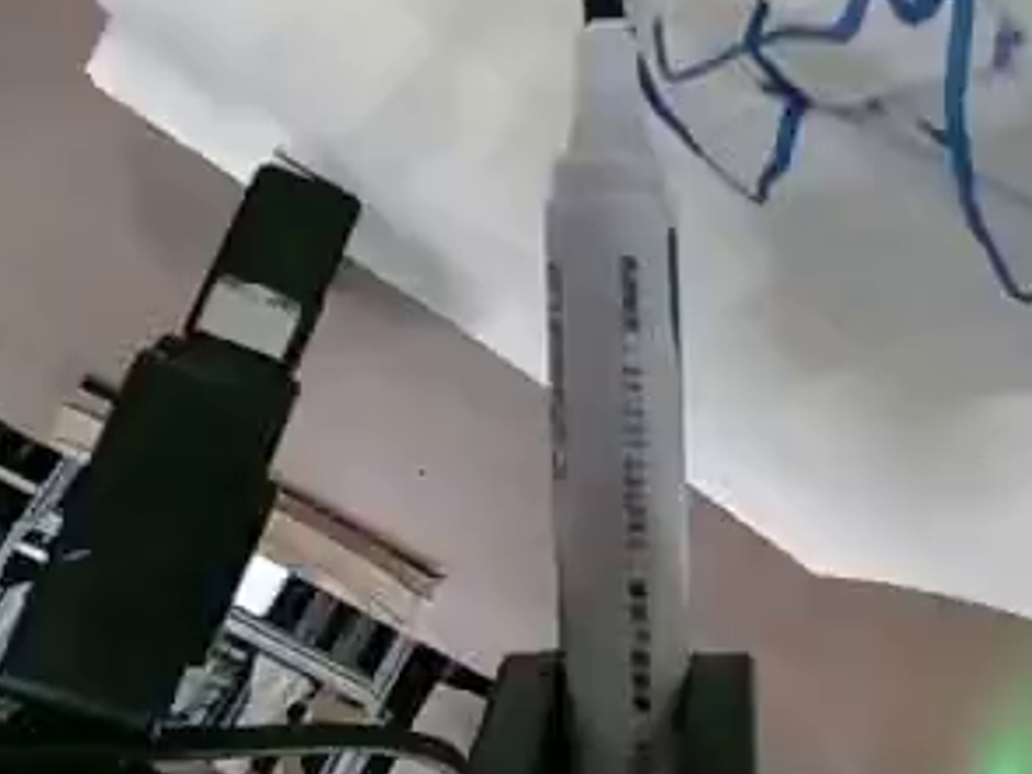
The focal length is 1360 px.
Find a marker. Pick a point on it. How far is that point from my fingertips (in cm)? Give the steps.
Where the fingertips would meet: at (637, 709), depth ≈ 15.6 cm
Marker: at (610, 225), depth ≈ 13.4 cm
Ahead = object depth - fingertip depth = 13.4 - 15.6 = -2.2 cm
Right of the fingertips ≈ -0.1 cm
Down from the fingertips ≈ -5.5 cm
Straight-line distance = √(ahead² + right² + down²) = √((-2.2)² + (-0.1)² + (-5.5)²) = 5.9 cm
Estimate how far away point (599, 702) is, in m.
0.14
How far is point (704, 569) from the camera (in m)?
0.44
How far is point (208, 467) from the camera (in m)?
0.23
